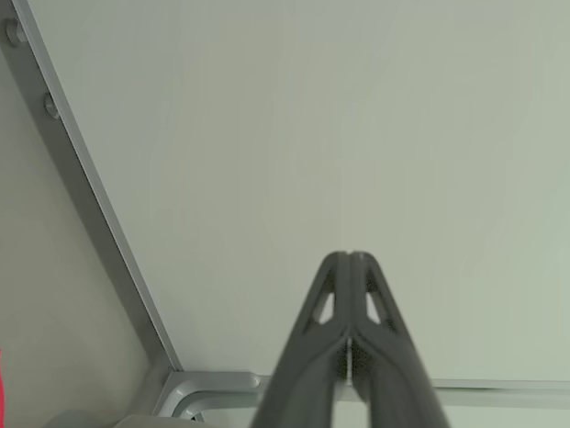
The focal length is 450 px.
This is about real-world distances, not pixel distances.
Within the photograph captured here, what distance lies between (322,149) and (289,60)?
121 millimetres

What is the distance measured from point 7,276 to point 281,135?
1.357ft

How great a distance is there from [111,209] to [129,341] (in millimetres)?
302

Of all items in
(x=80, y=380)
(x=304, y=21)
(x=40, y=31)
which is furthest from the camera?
(x=80, y=380)

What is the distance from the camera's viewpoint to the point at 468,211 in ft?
2.020

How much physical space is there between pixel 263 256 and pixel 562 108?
18.54 inches

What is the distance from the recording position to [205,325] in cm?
85.6

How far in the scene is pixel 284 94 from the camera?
0.577 metres

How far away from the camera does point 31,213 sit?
2.235 feet

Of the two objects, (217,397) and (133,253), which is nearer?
(133,253)

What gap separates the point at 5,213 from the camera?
0.637 meters

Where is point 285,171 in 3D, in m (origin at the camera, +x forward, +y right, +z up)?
(0.639, 0.004, 0.061)

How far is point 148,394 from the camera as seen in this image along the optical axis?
0.941 m

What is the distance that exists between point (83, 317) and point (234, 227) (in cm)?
30.5

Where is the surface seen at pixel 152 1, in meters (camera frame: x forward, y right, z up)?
(0.547, -0.150, 0.245)

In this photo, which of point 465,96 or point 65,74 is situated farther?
point 65,74

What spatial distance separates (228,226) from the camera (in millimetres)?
713

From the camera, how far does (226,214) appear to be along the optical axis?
699mm

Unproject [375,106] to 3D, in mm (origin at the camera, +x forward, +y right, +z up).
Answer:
(561, 115, 136)

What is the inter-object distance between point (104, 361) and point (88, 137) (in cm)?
40.2

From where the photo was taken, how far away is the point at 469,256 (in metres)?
0.658

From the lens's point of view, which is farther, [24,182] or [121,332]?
[121,332]

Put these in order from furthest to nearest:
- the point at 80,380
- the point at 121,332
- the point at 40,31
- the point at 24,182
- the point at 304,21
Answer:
the point at 121,332 > the point at 80,380 > the point at 24,182 > the point at 40,31 > the point at 304,21
